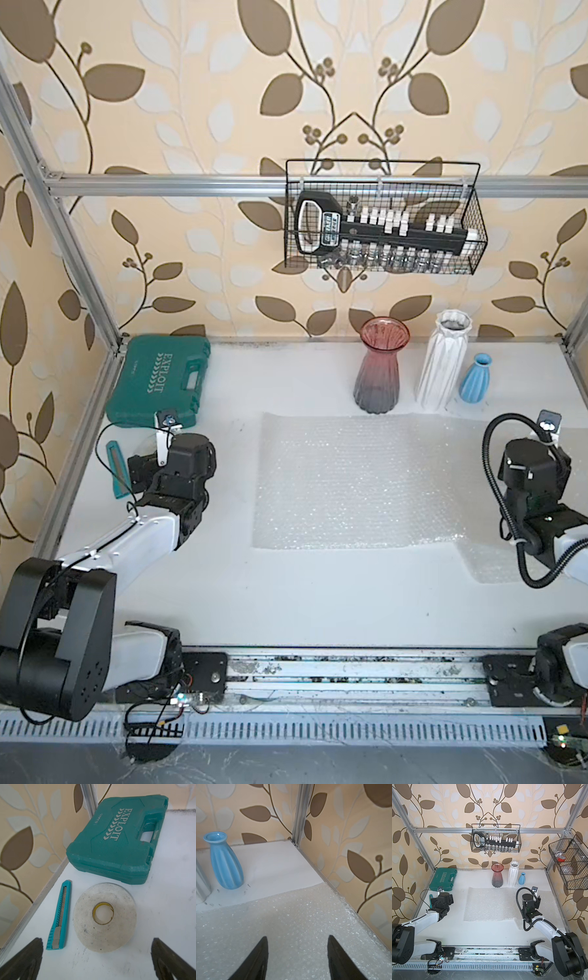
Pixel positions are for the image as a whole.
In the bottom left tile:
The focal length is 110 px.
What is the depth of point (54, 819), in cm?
32.0
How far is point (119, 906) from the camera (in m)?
0.210
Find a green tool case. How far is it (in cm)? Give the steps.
Pixel: (113, 840)
Edge pixels: (87, 823), (157, 843)
Apparent span = √((157 - 87)² + (843 - 823)²) = 73 px
Physical span ≈ 17.4 cm
Distance from the camera = focal length · physical span / apparent span = 110 · 17.4 / 73 = 26.2 cm
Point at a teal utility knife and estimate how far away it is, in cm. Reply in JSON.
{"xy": [59, 914], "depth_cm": 22.8}
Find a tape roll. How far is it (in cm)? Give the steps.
Pixel: (104, 917)
Edge pixels: (73, 917), (136, 917)
Apparent span = 136 - 73 = 63 px
Physical span ≈ 11.9 cm
Distance from the camera = focal length · physical span / apparent span = 110 · 11.9 / 63 = 20.8 cm
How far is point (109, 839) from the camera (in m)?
0.246
